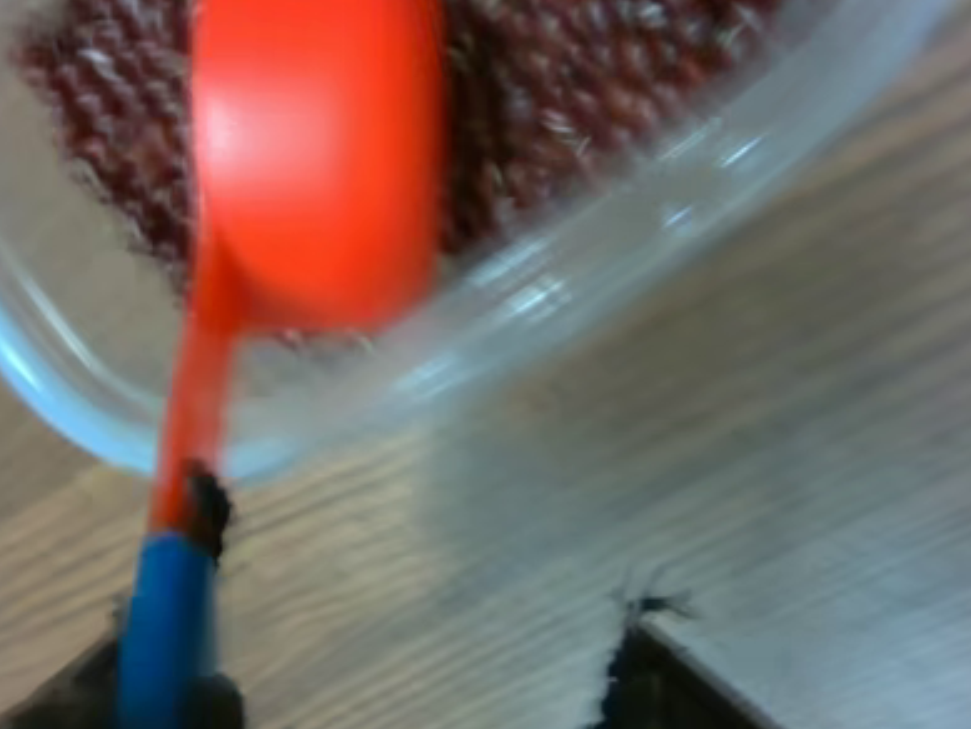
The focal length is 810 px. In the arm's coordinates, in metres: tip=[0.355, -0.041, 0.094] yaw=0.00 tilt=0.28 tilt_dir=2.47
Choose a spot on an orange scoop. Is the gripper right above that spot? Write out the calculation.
Orange scoop: at (320, 33)
Where the gripper would land: (503, 404)
Error right in the picture: about -0.022 m
Error up in the picture: about 0.075 m
Picture right, in the arm's axes = (cos(yaw), sin(yaw)) = (cos(0.00), sin(0.00)) = (1.000, 0.000)
Picture up, in the arm's axes = (-sin(yaw), cos(yaw)) = (0.000, 1.000)
Move = error right * picture right + error up * picture up = -0.022 * (1.000, 0.000) + 0.075 * (0.000, 1.000) = (-0.022, 0.075) m
Goal = tip + move = (0.355, -0.041) + (-0.022, 0.075) = (0.333, 0.034) m
Distance to move = sqrt((-0.022)^2 + 0.075^2) = 0.078 m
Lined up (within 0.02 m)? 0.078 >= 0.02, so no
